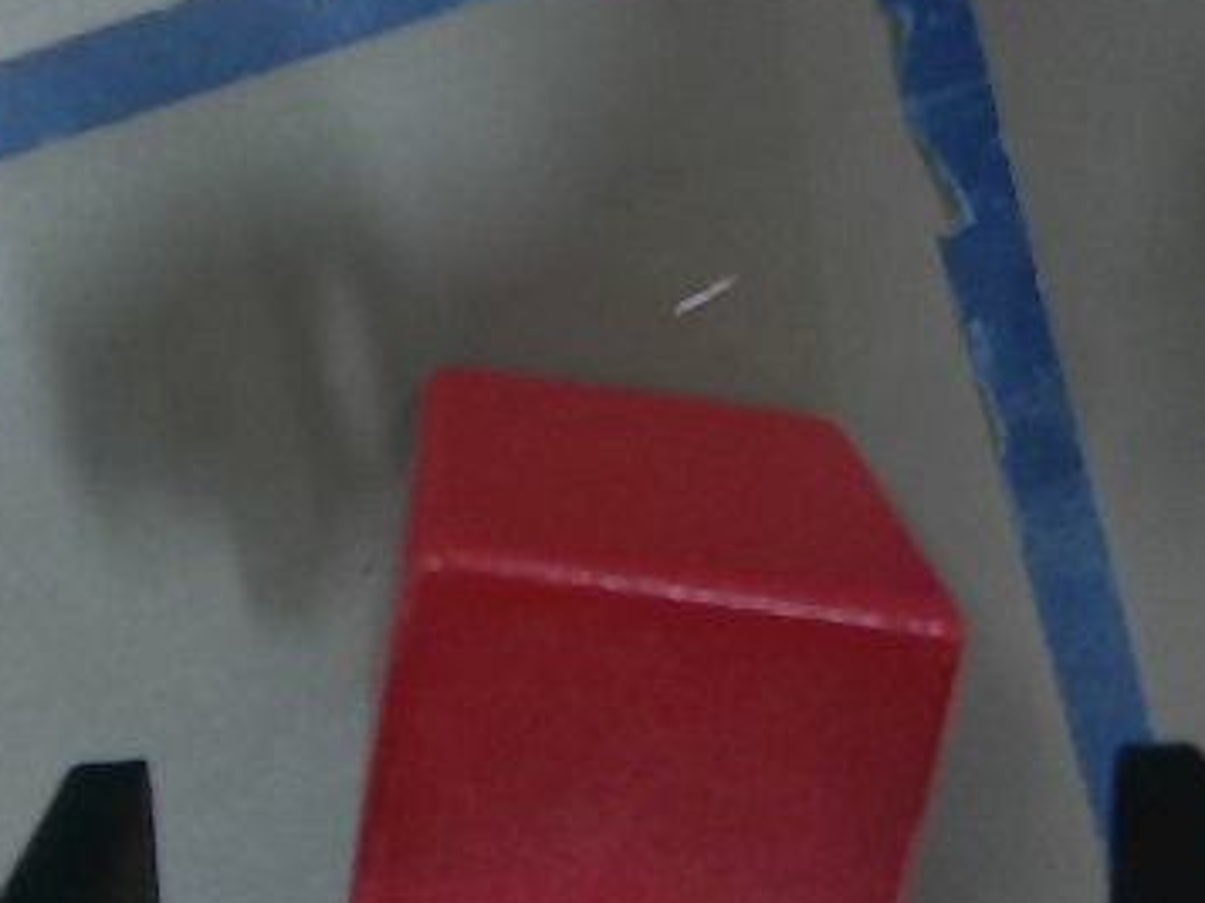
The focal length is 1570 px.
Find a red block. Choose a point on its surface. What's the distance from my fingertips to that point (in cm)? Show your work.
Where the fingertips would meet: pixel (621, 788), depth ≈ 16.0 cm
Red block: pixel (648, 728), depth ≈ 13.5 cm
Ahead = object depth - fingertip depth = 13.5 - 16.0 = -2.5 cm
Right of the fingertips ≈ 0.0 cm
Down from the fingertips ≈ -1.4 cm
Total distance = √(ahead² + right² + down²) = √((-2.5)² + 0.0² + (-1.4)²) = 2.9 cm
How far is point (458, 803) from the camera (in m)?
0.136
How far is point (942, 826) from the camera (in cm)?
19.6
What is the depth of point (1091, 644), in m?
0.190
